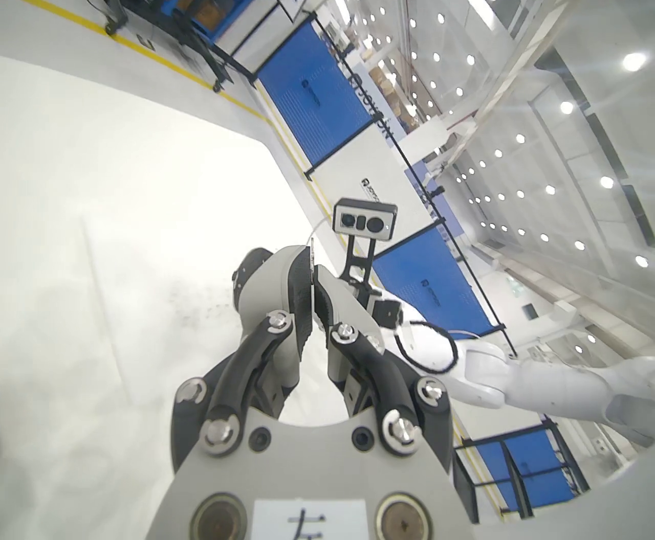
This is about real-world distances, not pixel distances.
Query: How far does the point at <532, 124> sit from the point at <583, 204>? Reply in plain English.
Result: My estimate is 1.67 m.
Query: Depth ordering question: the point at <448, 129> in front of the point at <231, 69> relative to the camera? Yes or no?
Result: no
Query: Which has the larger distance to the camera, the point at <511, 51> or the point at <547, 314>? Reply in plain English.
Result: The farther one is the point at <547, 314>.
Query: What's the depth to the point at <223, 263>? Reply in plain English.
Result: I'd say 0.38 m.
